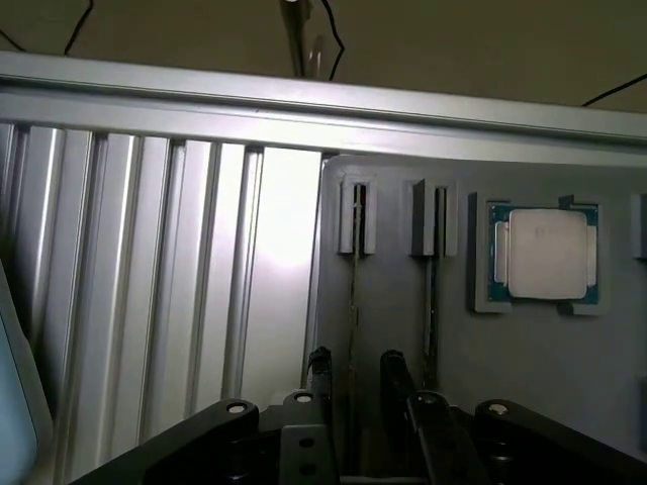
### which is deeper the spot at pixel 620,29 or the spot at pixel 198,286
The spot at pixel 620,29

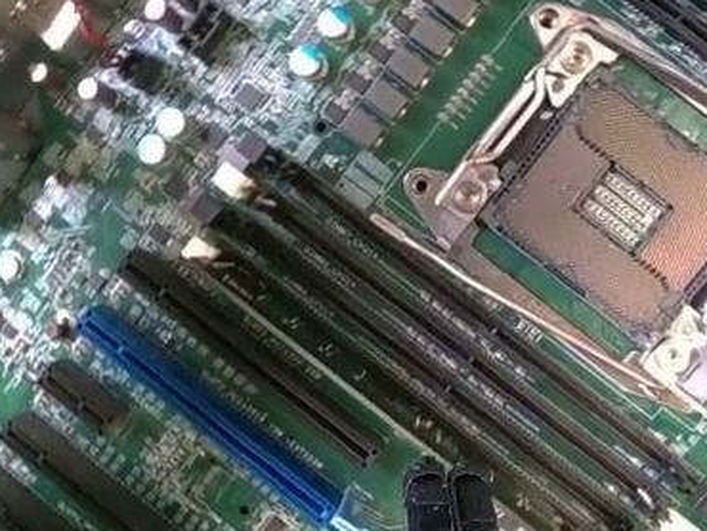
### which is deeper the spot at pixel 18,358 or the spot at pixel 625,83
The spot at pixel 18,358

